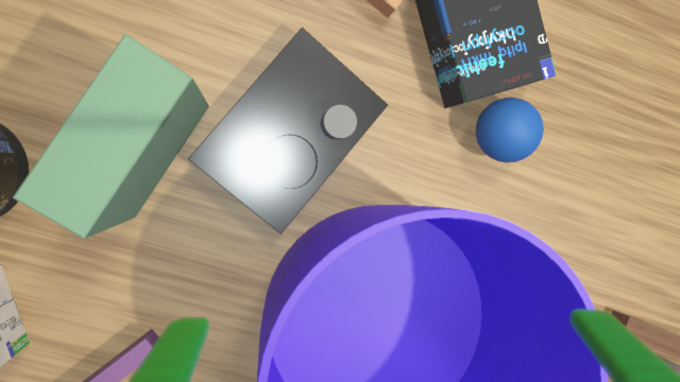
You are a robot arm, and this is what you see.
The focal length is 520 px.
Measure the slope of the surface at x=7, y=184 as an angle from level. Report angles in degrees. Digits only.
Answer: 90
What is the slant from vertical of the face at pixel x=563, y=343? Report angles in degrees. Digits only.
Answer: 1
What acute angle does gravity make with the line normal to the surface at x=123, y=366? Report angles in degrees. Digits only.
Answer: 0
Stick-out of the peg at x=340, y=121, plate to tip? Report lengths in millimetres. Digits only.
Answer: 16
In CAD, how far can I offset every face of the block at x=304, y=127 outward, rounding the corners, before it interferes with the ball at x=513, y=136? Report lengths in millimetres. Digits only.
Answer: 61
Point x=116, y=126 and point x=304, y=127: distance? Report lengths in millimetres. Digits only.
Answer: 124
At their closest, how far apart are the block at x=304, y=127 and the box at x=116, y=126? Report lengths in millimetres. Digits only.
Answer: 9
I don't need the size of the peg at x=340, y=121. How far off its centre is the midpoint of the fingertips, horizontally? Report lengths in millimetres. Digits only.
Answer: 64
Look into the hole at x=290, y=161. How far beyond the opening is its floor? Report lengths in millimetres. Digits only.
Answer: 7
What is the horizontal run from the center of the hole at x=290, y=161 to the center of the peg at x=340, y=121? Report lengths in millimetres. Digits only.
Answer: 37
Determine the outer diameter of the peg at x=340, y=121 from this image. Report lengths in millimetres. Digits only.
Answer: 20
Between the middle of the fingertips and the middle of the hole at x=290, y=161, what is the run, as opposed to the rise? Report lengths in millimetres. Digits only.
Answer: 33
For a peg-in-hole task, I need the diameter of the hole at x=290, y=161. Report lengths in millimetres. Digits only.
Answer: 34
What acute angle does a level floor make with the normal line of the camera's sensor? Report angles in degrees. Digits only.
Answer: 80
